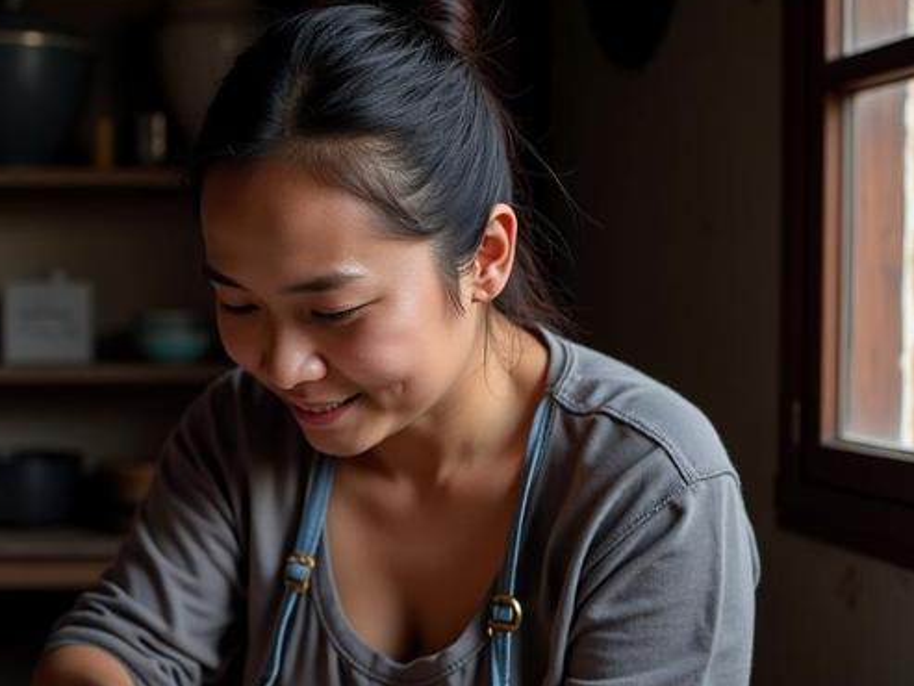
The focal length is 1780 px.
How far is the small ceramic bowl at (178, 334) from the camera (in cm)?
384.2
